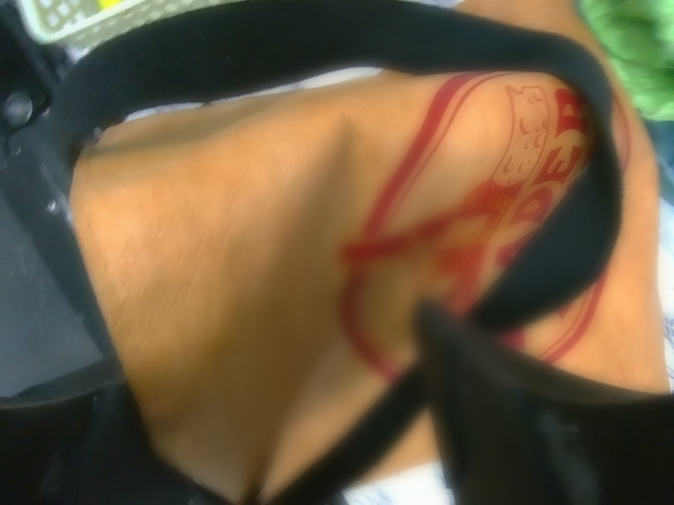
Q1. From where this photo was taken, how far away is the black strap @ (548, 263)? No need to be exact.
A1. 6 in.

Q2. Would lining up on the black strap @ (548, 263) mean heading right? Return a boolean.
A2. True

